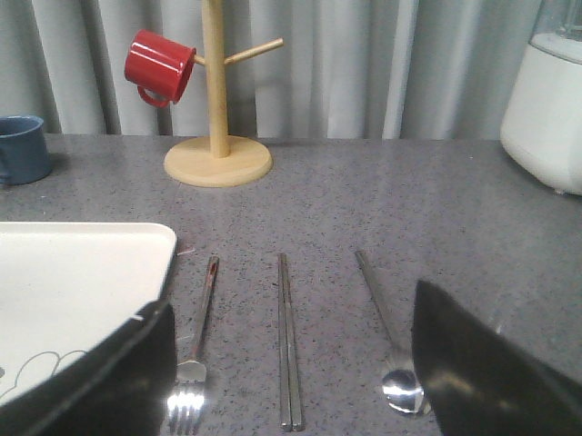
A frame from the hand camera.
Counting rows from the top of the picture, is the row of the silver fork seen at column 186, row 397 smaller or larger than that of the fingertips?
Larger.
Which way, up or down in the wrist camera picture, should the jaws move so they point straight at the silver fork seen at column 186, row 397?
down
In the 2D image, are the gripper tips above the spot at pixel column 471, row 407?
Yes.
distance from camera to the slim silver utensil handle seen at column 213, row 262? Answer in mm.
436
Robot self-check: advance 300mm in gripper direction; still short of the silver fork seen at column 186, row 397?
No.
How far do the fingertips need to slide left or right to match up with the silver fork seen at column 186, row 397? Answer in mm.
left: 74
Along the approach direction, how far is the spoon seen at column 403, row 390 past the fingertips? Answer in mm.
159
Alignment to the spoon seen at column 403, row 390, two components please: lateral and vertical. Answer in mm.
right: 78, then down: 165
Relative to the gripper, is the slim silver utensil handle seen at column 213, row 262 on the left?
Yes.
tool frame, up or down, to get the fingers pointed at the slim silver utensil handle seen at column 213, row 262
down
